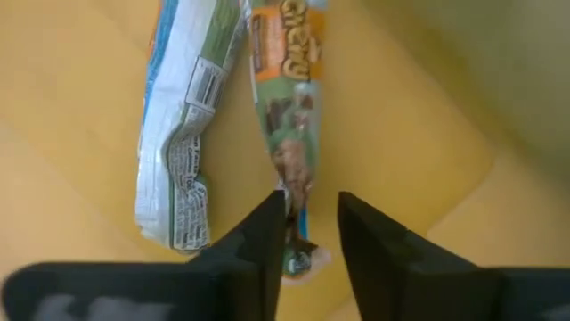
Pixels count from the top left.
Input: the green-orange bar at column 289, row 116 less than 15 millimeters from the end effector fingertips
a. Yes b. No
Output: b
